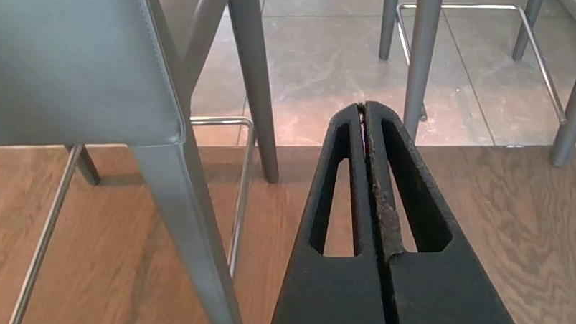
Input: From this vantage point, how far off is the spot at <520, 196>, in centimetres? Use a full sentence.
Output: The camera sees the spot at <520, 196> at a depth of 97.6 centimetres.
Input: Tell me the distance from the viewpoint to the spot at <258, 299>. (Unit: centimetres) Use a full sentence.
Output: The picture puts the spot at <258, 299> at a depth of 86.4 centimetres.
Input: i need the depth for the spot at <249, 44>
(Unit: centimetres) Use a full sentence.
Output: From the lens, the spot at <249, 44> is about 74.3 centimetres away.
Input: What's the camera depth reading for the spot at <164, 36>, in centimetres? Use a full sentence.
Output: The spot at <164, 36> has a depth from the camera of 30.8 centimetres.
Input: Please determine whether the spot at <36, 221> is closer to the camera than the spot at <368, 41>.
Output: yes
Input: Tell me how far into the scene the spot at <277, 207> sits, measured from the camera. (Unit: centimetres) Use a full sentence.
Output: The camera sees the spot at <277, 207> at a depth of 100.2 centimetres.
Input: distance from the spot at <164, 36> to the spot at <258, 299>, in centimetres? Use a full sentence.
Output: The distance from the spot at <164, 36> to the spot at <258, 299> is 64.8 centimetres.
